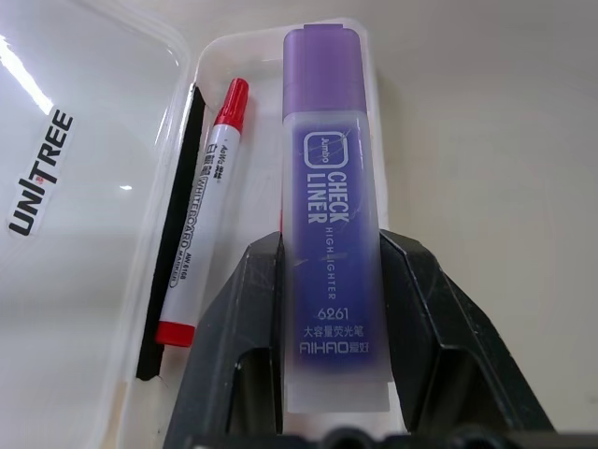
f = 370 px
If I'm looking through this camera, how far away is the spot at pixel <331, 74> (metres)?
0.107 m

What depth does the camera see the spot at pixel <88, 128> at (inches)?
5.9 in

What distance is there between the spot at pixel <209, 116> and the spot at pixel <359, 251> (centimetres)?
12.8 cm

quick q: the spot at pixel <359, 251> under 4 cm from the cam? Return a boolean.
false

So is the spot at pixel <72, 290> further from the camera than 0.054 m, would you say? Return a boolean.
true

